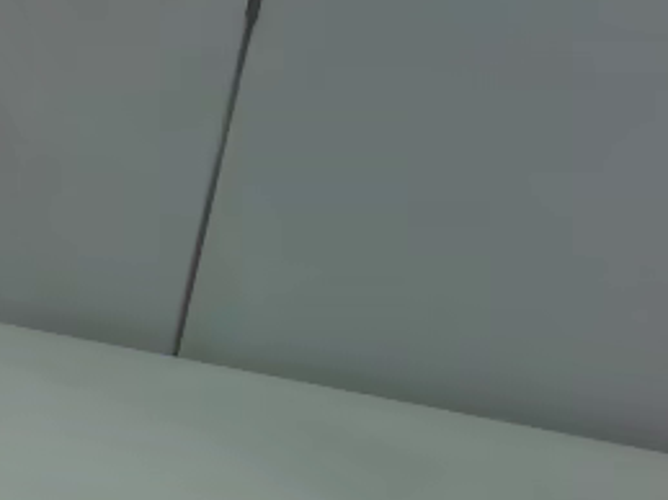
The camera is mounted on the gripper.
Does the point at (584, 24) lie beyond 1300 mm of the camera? No.
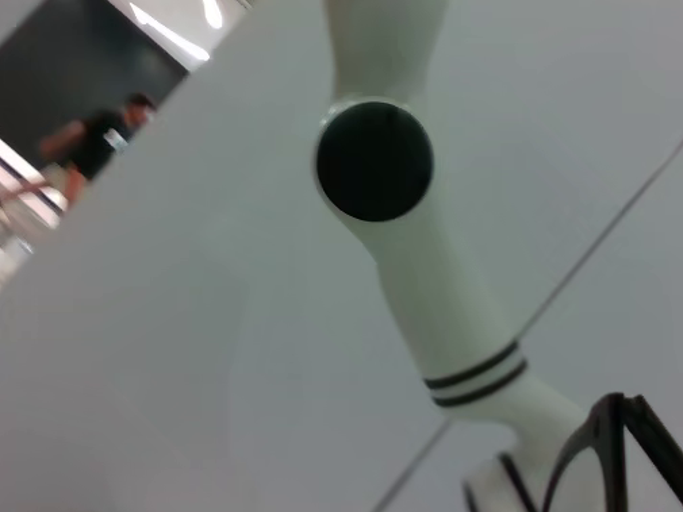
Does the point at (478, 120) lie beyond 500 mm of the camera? Yes.
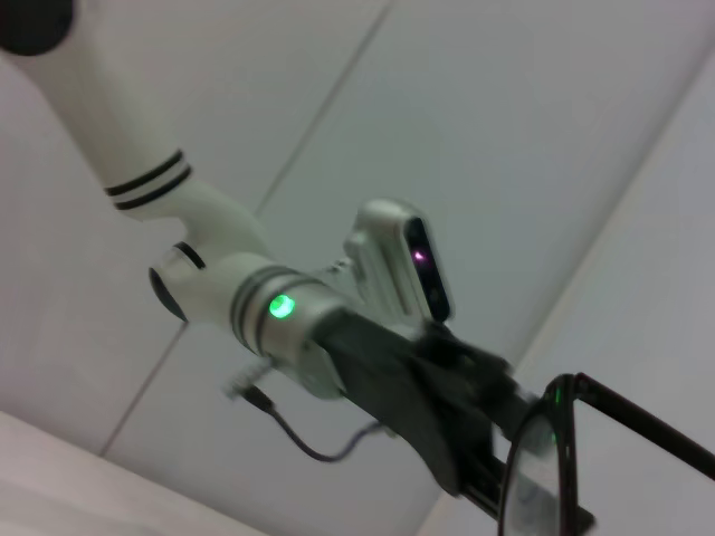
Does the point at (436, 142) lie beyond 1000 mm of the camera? No.
